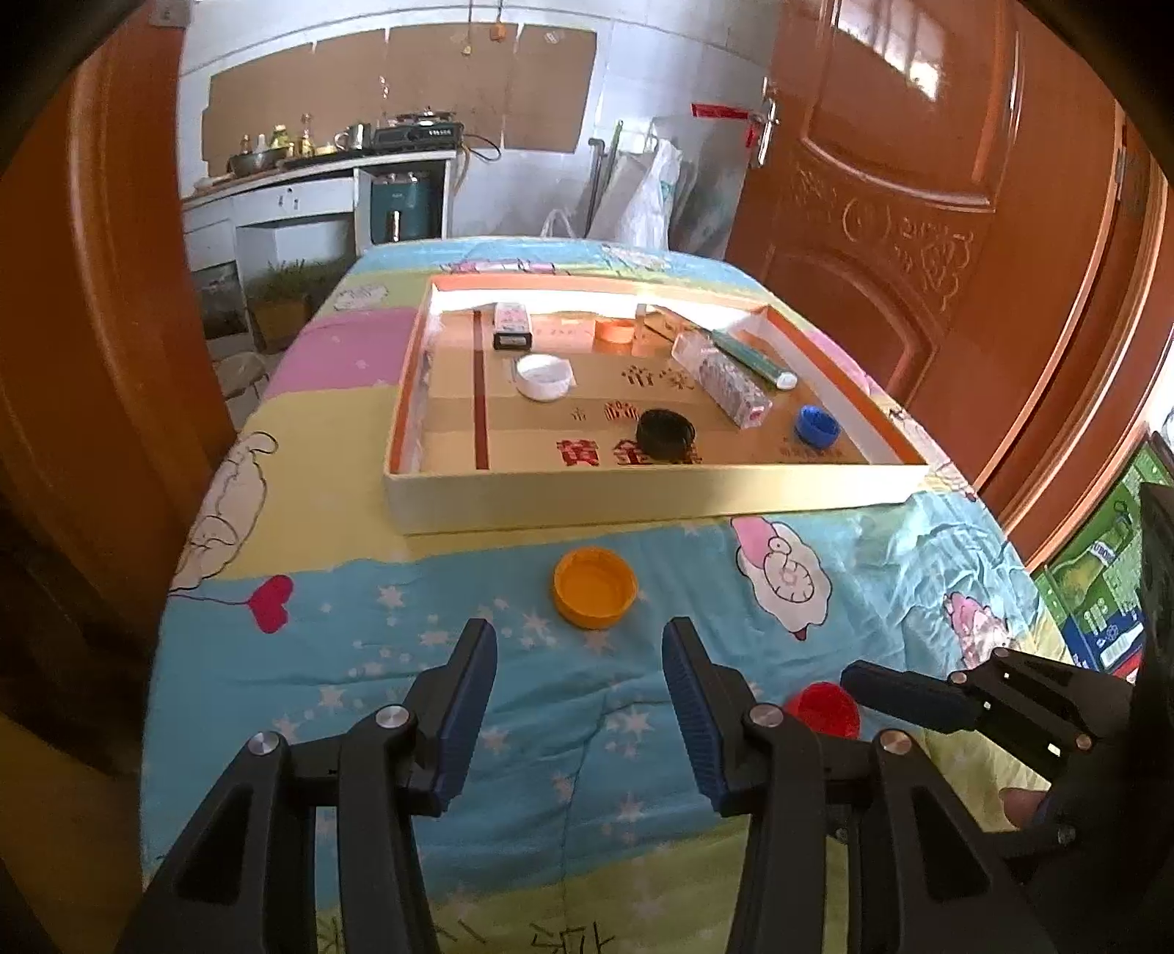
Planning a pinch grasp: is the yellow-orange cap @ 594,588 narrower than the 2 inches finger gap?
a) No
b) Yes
b)
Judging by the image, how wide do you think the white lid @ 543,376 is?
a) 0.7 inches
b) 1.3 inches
b)
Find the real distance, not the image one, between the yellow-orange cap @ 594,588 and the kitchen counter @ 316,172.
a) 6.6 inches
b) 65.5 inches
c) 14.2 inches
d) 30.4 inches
b)
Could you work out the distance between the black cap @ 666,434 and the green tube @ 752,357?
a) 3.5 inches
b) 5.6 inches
b)
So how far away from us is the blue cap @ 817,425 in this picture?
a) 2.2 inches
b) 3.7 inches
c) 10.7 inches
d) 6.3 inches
c)
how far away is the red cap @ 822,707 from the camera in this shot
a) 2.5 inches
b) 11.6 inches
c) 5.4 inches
c)
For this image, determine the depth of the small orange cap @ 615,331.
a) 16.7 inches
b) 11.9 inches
b)
